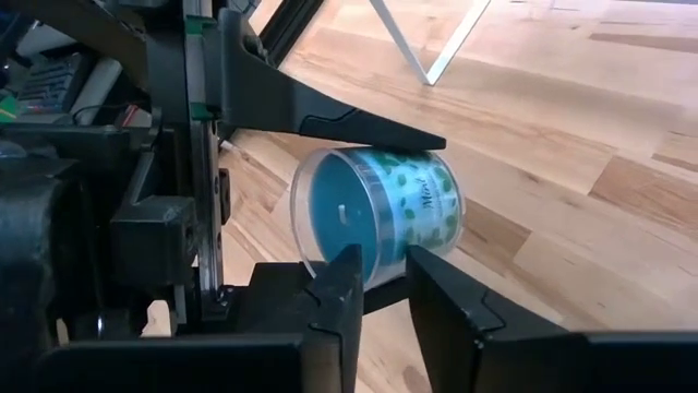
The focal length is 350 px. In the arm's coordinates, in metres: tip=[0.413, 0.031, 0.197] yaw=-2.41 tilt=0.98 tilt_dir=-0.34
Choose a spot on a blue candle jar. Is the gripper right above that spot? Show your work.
Blue candle jar: pixel (376, 200)
Where the gripper would land: (387, 258)
Gap right in the picture: about 0.003 m
Gap up in the picture: about 0.015 m
Picture right, in the arm's axes = (cos(yaw), sin(yaw)) = (cos(-2.41), sin(-2.41)) = (-0.744, -0.668)
Picture up, in the arm's axes = (-sin(yaw), cos(yaw)) = (0.668, -0.744)
Move = gap right * picture right + gap up * picture up = 0.003 * (-0.744, -0.668) + 0.015 * (0.668, -0.744) = (0.008, -0.013) m
Target = tip + move = (0.413, 0.031) + (0.008, -0.013) = (0.421, 0.018) m
Length of the move = sqrt(0.008^2 + (-0.013)^2) = 0.015 m
Lined up (within 0.02 m)? 0.015 < 0.02, so yes
